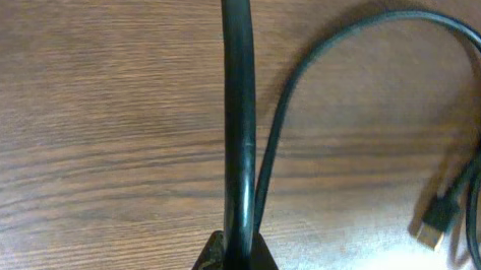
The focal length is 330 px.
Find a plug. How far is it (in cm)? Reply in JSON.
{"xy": [441, 213], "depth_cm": 21.1}
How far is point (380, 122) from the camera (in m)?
0.192
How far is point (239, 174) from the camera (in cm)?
7.4
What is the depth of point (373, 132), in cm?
19.2
